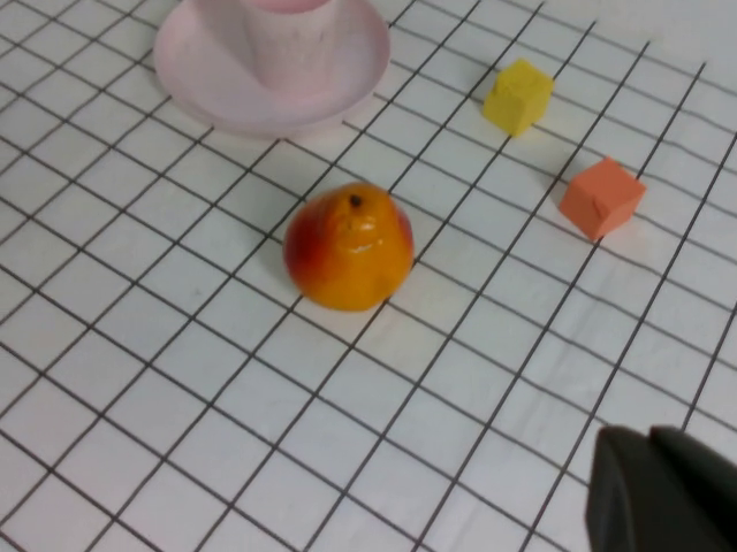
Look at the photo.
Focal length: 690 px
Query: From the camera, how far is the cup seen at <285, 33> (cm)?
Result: roughly 50.0 cm
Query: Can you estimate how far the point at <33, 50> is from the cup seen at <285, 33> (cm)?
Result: roughly 23.0 cm
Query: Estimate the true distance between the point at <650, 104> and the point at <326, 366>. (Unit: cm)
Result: roughly 34.8 cm
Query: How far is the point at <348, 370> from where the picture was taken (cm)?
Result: roughly 43.6 cm
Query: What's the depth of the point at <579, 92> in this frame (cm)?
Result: roughly 57.2 cm
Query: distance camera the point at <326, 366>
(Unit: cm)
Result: roughly 43.7 cm
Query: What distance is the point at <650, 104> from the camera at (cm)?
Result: roughly 56.7 cm
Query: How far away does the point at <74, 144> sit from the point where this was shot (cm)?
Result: roughly 52.9 cm
